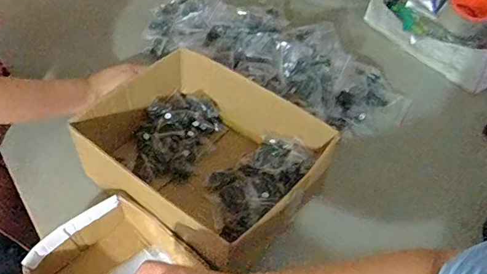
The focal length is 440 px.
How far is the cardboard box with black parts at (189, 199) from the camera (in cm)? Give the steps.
Endpoints: (106, 96), (289, 223)
Actual size ≈ 34.0 cm
Apparent size = √((289 − 106)² + (223 − 96)²) = 223 px
Depth = focal length × actual size / apparent size = 440 × 34.0 / 223 = 67.1 cm
